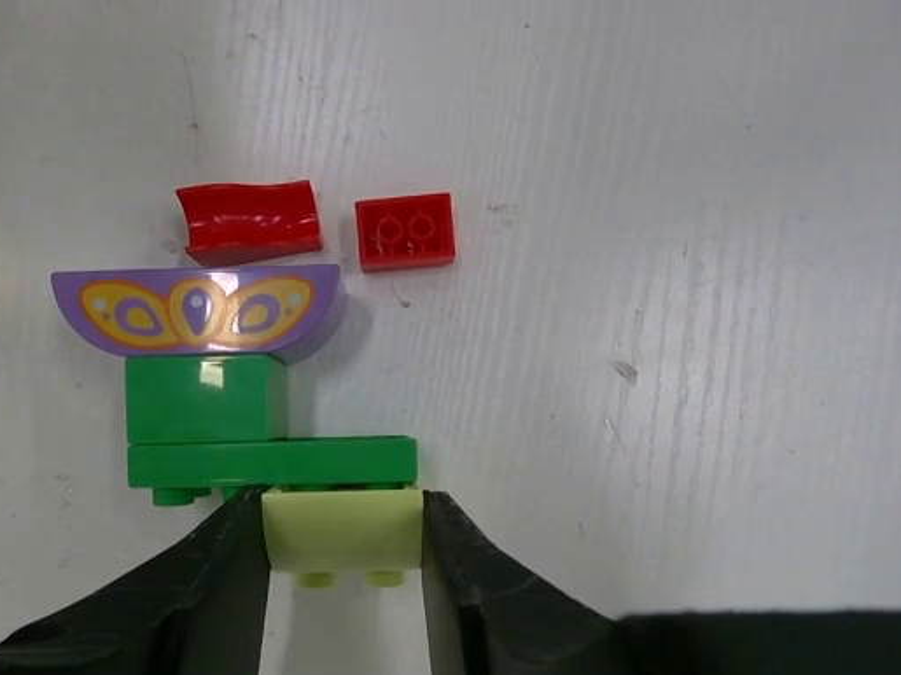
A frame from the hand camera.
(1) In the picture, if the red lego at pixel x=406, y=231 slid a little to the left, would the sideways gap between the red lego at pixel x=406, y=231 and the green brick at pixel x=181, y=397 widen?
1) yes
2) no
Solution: 2
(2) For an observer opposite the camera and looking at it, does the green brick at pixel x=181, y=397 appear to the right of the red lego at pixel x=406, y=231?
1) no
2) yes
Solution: 2
